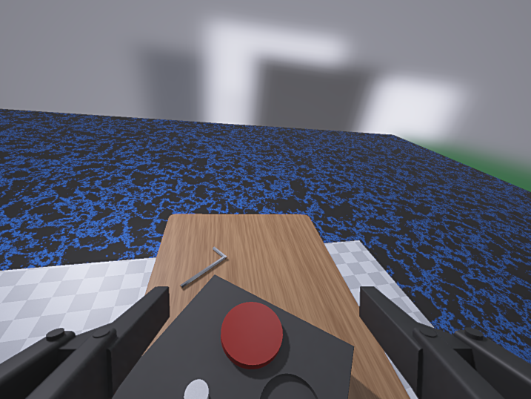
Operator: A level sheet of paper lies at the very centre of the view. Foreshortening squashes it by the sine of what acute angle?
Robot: 31 deg
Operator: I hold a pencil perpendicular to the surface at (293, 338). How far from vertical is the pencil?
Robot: 0 deg
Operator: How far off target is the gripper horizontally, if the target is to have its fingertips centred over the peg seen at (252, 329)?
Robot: 3.0 cm
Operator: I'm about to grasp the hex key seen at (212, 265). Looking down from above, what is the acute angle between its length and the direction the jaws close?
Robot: 50 deg
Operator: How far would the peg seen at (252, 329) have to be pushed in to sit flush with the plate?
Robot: 0.7 cm
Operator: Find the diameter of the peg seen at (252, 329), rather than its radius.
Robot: 4.9 cm
